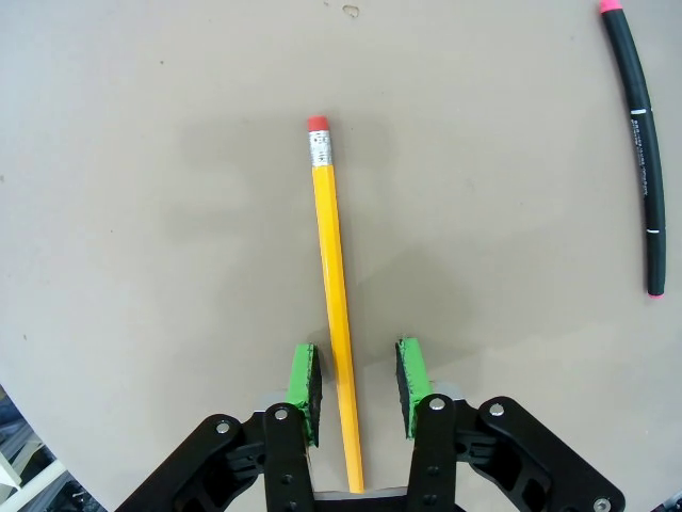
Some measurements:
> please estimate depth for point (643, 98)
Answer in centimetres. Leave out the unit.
11.1
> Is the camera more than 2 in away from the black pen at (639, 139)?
Yes
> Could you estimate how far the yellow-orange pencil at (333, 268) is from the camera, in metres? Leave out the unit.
0.144
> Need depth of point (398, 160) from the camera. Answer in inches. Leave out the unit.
5.3
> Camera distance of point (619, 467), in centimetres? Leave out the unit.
18.0
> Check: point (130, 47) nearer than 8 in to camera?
Yes
